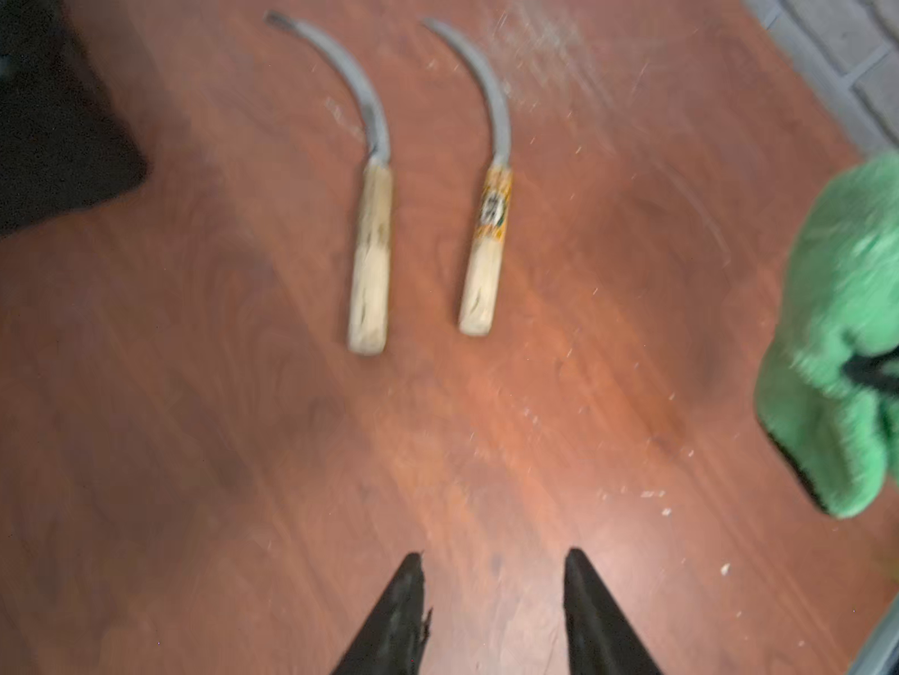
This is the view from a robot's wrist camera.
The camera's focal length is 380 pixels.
Along the image's vertical axis, the green rag near (x=893, y=256) is displaced from the grey blade near (x=327, y=45) in this direction: down.
The horizontal direction the grey blade near (x=327, y=45) must move in the image to reach the green rag near (x=893, y=256) is right.
Against the green rag near (x=893, y=256), in depth from the camera, the grey blade near (x=327, y=45) is farther.
